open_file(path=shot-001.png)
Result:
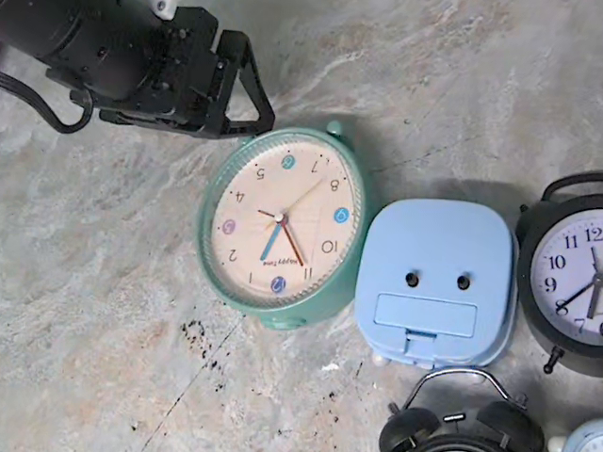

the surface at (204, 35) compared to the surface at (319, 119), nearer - The surface at (204, 35)
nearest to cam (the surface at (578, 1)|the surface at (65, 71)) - The surface at (65, 71)
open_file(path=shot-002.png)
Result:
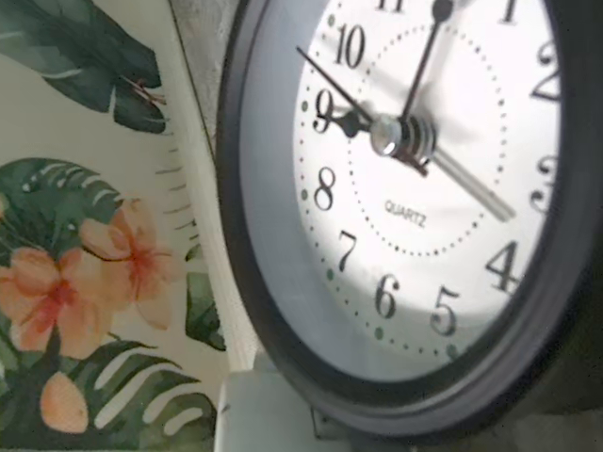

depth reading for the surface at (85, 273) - 18.2 cm
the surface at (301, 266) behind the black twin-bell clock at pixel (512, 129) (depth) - 3.1 cm
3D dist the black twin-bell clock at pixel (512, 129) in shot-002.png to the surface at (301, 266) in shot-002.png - 4.4 cm
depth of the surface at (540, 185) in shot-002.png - 7.4 cm
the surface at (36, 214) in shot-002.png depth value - 18.1 cm
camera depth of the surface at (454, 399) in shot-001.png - 36.7 cm
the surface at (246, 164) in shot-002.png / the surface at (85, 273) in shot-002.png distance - 8.7 cm
